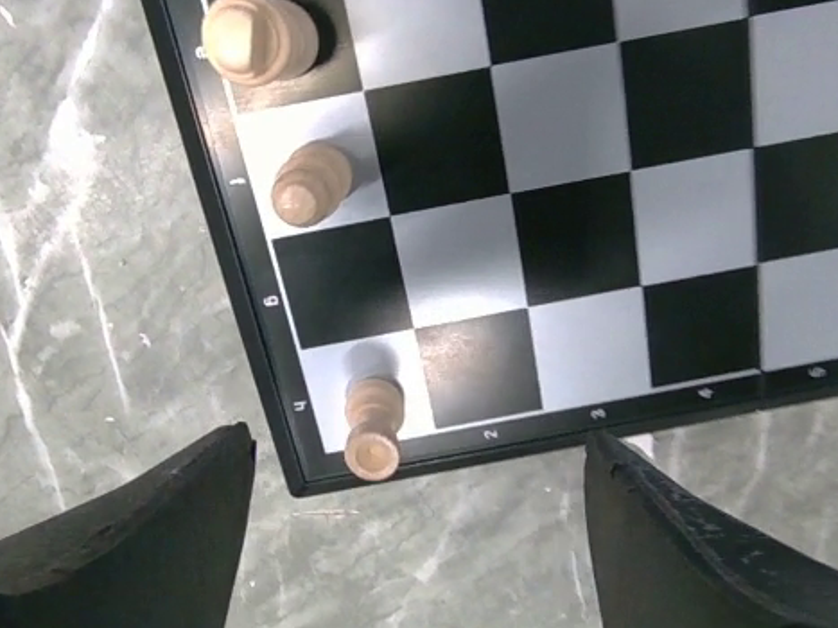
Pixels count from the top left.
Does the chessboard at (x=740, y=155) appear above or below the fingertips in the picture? Above
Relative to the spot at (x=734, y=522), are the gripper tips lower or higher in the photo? Higher
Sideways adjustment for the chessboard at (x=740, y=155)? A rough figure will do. Right by 8 centimetres
